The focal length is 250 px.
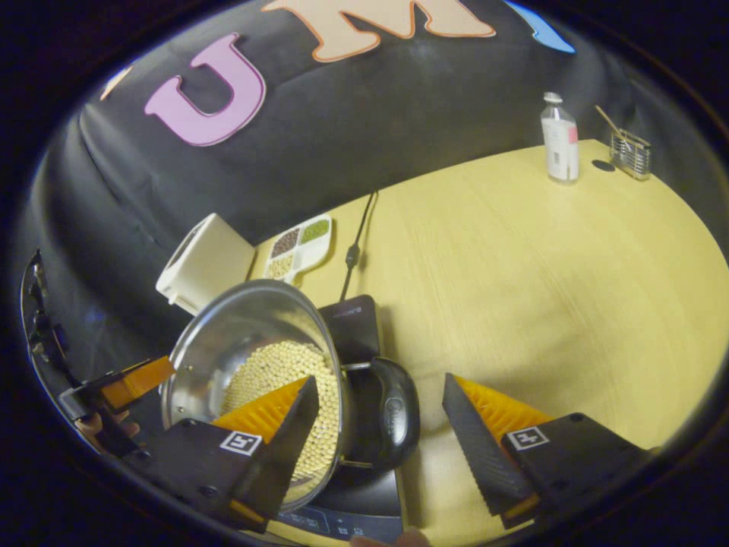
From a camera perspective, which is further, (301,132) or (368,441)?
(301,132)

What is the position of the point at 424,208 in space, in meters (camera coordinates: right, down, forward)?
(0.103, -0.130, 0.405)

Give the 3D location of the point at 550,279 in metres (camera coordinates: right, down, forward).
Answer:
(0.214, 0.007, 0.221)

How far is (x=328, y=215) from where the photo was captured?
49.5 cm

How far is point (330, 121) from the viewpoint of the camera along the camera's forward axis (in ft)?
1.207

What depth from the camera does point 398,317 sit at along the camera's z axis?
290mm

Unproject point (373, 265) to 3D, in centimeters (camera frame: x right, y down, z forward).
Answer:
(1.4, -1.4, 36.8)

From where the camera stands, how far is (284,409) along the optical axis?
0.102m

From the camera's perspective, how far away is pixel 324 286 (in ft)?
1.256

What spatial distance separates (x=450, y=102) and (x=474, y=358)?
0.478 metres

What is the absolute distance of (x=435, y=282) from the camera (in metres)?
0.297

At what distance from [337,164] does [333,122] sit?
103mm

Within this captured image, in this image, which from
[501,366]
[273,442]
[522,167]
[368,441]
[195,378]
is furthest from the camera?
[522,167]

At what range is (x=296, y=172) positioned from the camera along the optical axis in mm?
453

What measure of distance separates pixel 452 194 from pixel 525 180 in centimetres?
14.5

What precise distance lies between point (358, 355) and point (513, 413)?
157 mm

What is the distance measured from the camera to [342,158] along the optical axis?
439 millimetres

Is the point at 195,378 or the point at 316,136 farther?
the point at 316,136

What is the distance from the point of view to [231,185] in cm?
45.4

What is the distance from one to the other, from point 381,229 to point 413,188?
135 mm

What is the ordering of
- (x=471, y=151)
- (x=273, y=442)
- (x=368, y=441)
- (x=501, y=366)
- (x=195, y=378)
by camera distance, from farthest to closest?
(x=471, y=151) > (x=195, y=378) > (x=501, y=366) > (x=368, y=441) > (x=273, y=442)

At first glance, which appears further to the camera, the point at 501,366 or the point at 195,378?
the point at 195,378

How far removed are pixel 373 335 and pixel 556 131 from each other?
0.419 meters
